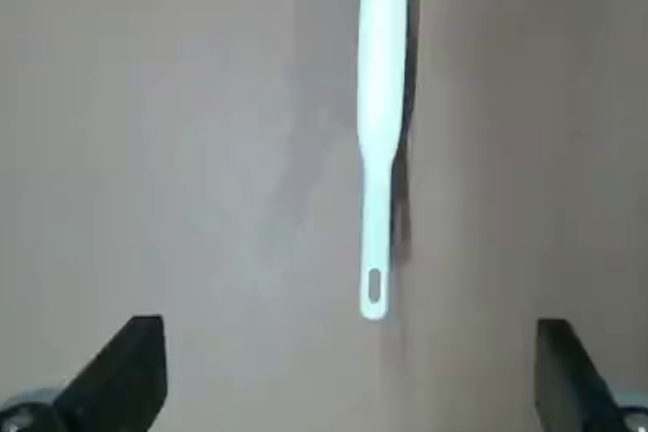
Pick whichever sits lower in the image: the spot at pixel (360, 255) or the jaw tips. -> the jaw tips
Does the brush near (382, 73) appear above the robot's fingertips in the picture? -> yes
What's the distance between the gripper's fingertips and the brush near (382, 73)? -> 0.384 m
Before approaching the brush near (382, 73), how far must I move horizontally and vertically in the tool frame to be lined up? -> left by 0.003 m and up by 0.045 m
